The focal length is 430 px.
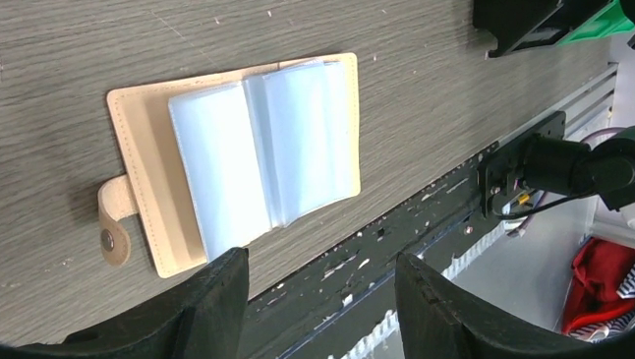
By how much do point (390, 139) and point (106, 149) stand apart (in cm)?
21.4

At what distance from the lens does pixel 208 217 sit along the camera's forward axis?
238 millimetres

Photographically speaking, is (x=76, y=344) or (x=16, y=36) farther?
(x=16, y=36)

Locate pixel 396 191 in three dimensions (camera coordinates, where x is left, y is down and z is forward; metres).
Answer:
(-0.069, 0.011, 0.369)

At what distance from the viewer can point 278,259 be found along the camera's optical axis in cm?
29.7

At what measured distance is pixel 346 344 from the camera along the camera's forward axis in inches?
14.25

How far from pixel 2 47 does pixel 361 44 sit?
20.8 centimetres

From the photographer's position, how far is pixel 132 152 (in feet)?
0.706

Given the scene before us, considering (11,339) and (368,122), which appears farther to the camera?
(368,122)

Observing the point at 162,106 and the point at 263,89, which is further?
the point at 263,89

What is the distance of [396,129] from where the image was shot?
0.351 m

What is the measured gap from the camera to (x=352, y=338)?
36.5 centimetres

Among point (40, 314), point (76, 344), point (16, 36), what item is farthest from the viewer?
point (40, 314)

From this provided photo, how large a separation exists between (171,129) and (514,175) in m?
0.402

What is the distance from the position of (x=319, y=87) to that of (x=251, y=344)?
0.184 metres

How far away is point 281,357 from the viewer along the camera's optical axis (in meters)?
0.317

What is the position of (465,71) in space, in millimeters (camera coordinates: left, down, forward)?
(-138, -100, 397)

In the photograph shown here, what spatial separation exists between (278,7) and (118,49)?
9.6 cm

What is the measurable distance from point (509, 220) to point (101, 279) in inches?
18.16

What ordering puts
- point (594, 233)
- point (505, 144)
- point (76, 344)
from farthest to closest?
point (594, 233), point (505, 144), point (76, 344)

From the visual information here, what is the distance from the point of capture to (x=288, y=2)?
0.260 m

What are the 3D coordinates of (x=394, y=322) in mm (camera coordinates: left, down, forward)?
(-75, 139, 404)

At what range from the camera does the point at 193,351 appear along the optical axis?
0.084m
